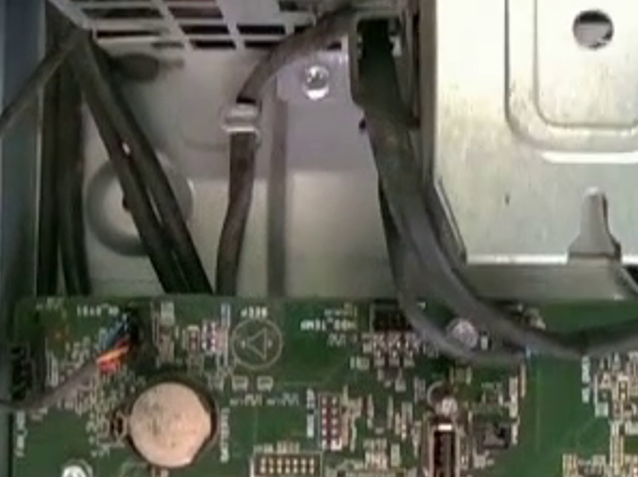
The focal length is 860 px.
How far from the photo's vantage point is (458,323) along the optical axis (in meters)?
0.207

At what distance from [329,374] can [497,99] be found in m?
0.100

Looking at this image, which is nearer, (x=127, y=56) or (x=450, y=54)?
(x=450, y=54)

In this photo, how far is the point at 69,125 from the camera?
8.91 inches

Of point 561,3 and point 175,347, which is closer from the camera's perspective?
point 561,3

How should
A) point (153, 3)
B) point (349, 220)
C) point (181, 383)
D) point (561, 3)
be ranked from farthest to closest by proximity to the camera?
1. point (349, 220)
2. point (181, 383)
3. point (153, 3)
4. point (561, 3)

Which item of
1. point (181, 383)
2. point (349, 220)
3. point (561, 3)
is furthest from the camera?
point (349, 220)

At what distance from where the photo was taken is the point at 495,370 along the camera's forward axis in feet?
0.686

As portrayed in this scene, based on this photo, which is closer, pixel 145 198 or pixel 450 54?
pixel 450 54

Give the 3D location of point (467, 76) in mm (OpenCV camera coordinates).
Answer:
(23, -25, 129)

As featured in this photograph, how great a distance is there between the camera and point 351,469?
0.686ft

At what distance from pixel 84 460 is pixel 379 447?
0.072 m

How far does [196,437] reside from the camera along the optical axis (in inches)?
8.01

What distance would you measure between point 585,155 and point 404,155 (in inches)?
1.13

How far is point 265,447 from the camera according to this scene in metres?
0.210

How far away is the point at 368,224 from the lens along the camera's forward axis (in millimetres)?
225

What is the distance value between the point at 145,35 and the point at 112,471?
10.6 cm

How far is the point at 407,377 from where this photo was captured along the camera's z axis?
0.687 ft

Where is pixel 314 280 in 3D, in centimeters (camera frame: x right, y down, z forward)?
(-0.1, 1.1, 22.5)

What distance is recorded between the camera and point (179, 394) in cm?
20.4

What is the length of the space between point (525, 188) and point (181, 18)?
0.314 ft

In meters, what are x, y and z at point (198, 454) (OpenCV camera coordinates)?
(-0.029, 0.052, 0.206)

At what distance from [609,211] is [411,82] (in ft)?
0.135
